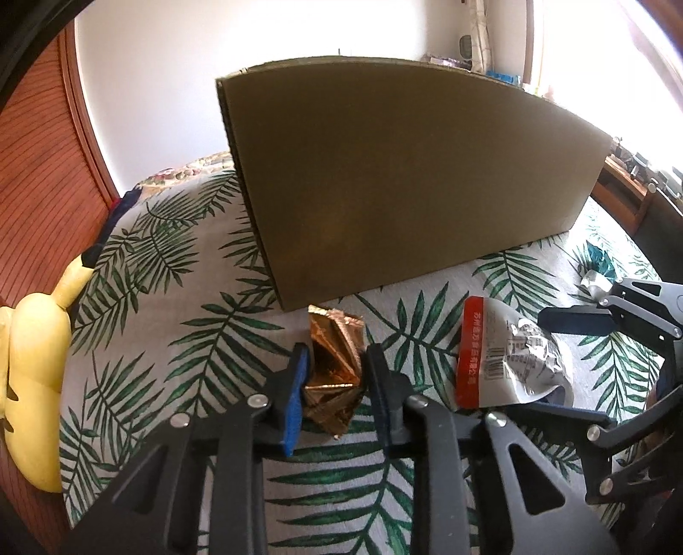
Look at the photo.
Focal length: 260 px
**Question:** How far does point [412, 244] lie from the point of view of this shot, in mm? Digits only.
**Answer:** 134

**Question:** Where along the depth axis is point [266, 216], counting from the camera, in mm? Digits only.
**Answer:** 96

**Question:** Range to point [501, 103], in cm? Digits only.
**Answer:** 7.6

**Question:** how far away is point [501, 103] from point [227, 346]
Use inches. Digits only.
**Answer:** 7.2

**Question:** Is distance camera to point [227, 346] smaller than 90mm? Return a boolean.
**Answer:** false

